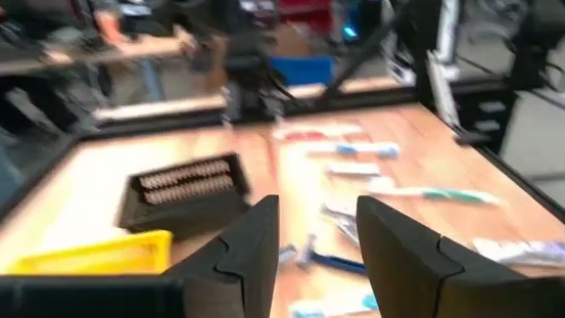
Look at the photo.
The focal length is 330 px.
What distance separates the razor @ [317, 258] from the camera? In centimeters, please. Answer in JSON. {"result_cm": 36.5}
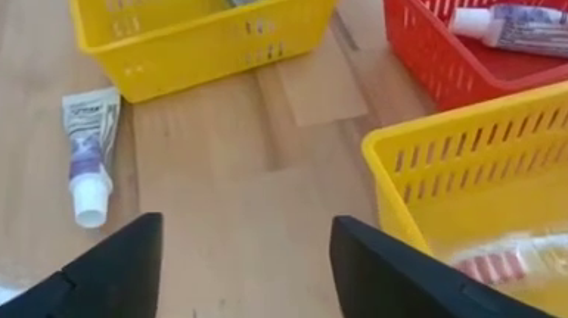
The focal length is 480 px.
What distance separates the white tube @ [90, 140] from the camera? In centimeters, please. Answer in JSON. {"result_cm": 24.2}
